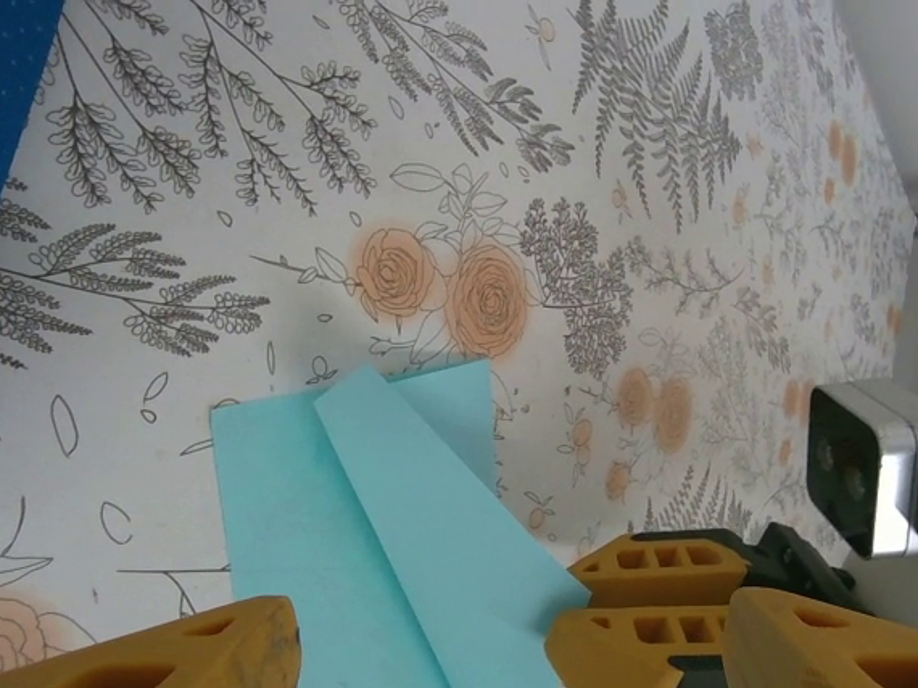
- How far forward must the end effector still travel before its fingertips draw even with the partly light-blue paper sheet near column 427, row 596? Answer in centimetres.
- 7.6 centimetres
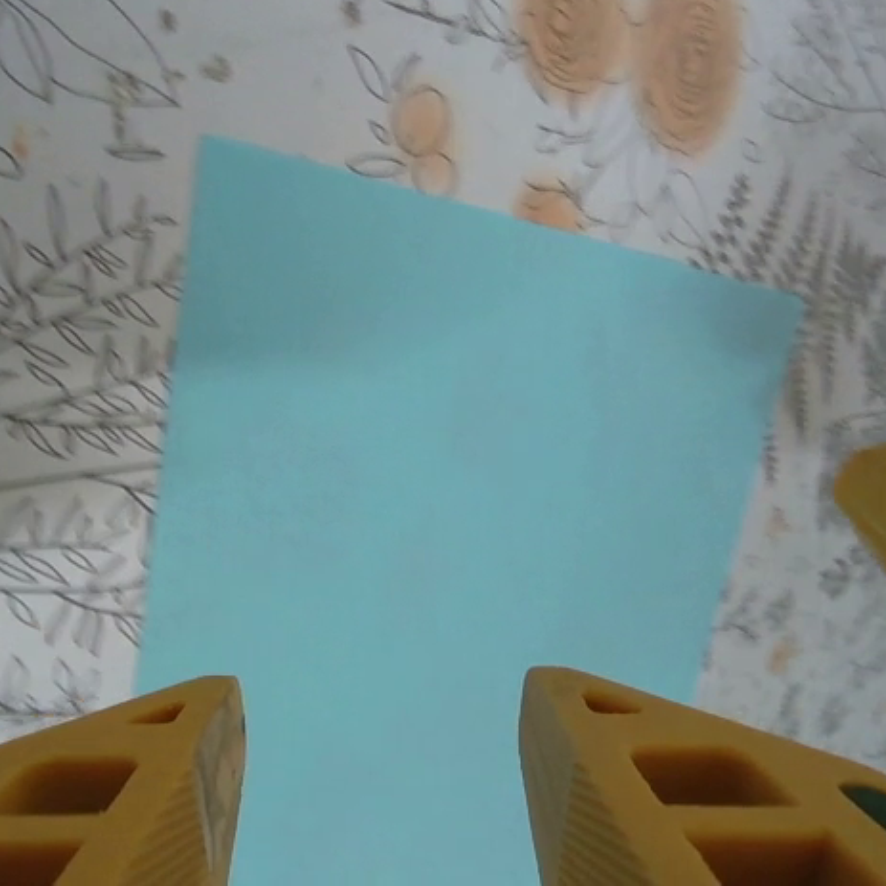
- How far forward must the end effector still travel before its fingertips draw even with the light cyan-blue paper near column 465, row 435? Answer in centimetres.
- 7.5 centimetres
